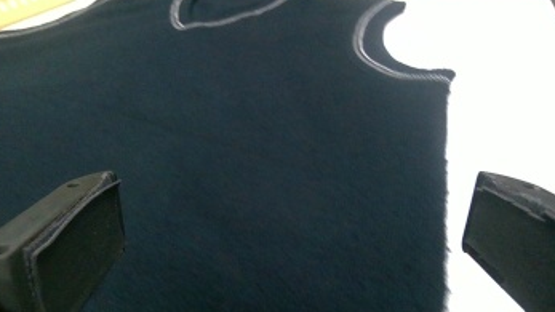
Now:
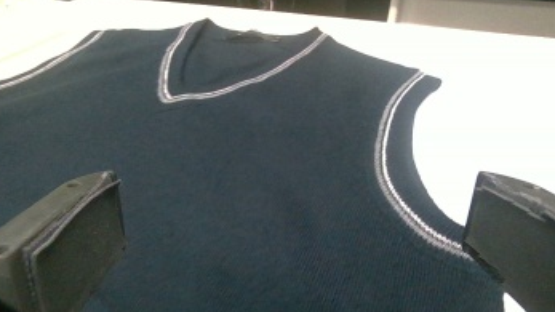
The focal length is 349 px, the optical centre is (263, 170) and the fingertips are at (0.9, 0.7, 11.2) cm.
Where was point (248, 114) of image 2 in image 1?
[249, 33]
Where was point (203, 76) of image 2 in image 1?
[208, 13]
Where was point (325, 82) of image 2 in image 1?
[310, 11]
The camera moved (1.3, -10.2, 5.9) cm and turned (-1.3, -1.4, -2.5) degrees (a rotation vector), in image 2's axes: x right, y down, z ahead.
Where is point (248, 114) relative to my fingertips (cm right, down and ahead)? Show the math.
Same point in image 1: (249, 33)
Lens distortion: small
With the camera's turn undone = (249, 33) rotated by (1.3, 1.4, 2.5) degrees = (264, 24)
Disparity in y = 24 - 114 = -90 px
Pixels from centre = 24 - 170 = -146 px
Depth = (focal length * move down - pixels from centre * move ahead) / disparity = (349 * (-10.2) - (-146) * 5.9) / (-90) = (-3559.8 - (-861.4)) / (-90) = -2698.4 / (-90) = 30.0 cm
Right of the camera = (x - centre x) * depth / focal length = (248 - 263) * 30.0 / 349 = -1.3 cm
Down from the camera = (y - centre y) * depth / focal length = (114 - 170) * 30.0 / 349 = -4.8 cm
Offset = (right, down, depth) - fingertips = (-1.3, -4.8, 30.0) - (0.9, 0.7, 11.2) = (-2.2, -5.5, 18.8) cm
Would closing now pinch that exact spot? no
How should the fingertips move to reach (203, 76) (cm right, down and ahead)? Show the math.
Same point in image 1: (208, 13)
Lens distortion: small
With the camera's turn undone = (208, 13) rotated by (1.3, 1.4, 2.5) degrees = (223, 2)
Disparity in y = 2 - 76 = -74 px
Pixels from centre = 2 - 170 = -168 px
Depth = (focal length * move down - pixels from centre * move ahead) / disparity = (349 * (-10.2) - (-168) * 5.9) / (-74) = (-3559.8 - (-991.2)) / (-74) = -2568.6 / (-74) = 34.7 cm
Right of the camera ≈ -5.9 cm
Down from the camera ≈ -9.5 cm
Offset = (right, down, depth) - fingertips = (-5.9, -9.5, 34.7) - (0.9, 0.7, 11.2) = (-6.8, -10.2, 23.5) cm
Would closing now pinch that exact spot? no
